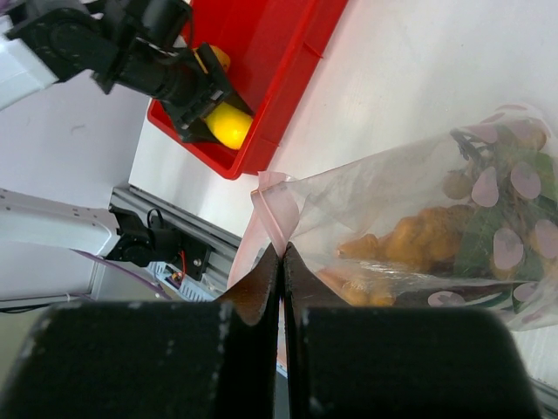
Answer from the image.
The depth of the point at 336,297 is 3.5 inches.
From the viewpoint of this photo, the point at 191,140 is 20.9 inches away.
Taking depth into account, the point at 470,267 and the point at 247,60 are 19.3 inches apart.
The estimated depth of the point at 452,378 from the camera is 1.2 inches.
